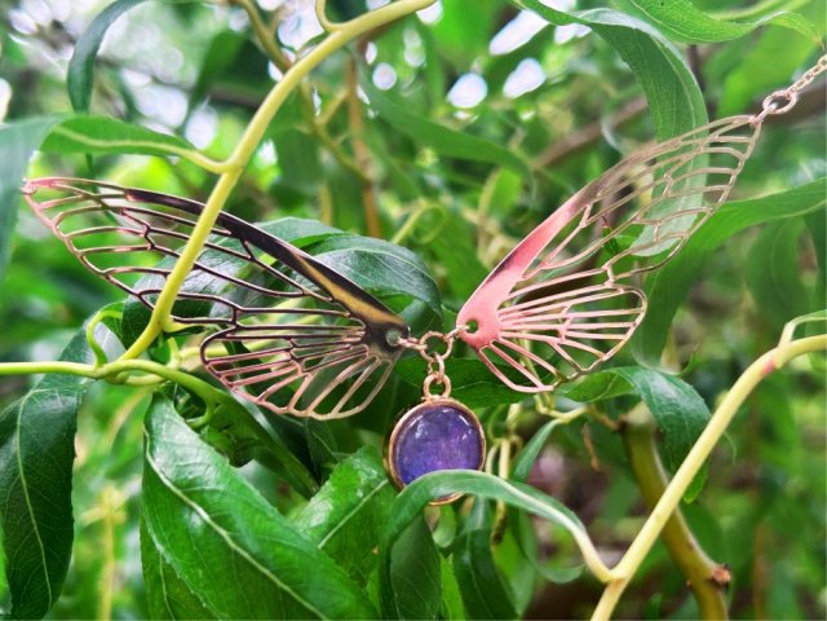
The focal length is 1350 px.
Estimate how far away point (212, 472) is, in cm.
16.7
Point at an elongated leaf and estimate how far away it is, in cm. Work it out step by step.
Position in the image: (478, 489)
Edges: (393, 507), (566, 507)
Span in the image = 566 - 393 = 173 px
Actual span: about 2.1 cm
Depth = focal length * actual span / span in the image = 1350 * 2.1 / 173 = 16.4 cm
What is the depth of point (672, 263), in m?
0.209
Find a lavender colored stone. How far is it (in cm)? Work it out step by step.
Position in the image: (437, 443)
Edges: (393, 456), (480, 430)
Span in the image = sqrt((480 - 393)^2 + (456 - 430)^2) = 91 px
Actual span: about 1.2 cm
Depth = focal length * actual span / span in the image = 1350 * 1.2 / 91 = 17.8 cm
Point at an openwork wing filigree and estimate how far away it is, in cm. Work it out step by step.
Position in the image: (235, 295)
Edges: (31, 181), (383, 381)
Span in the image = sqrt((383 - 31)^2 + (381 - 181)^2) = 405 px
Actual span: about 5.6 cm
Depth = focal length * actual span / span in the image = 1350 * 5.6 / 405 = 18.7 cm
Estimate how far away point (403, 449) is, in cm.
17.9
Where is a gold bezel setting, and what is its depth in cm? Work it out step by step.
Position in the image: (406, 423)
Edges: (385, 467), (476, 414)
Span in the image = sqrt((476 - 385)^2 + (467 - 414)^2) = 105 px
Actual span: about 1.4 cm
Depth = focal length * actual span / span in the image = 1350 * 1.4 / 105 = 18.0 cm
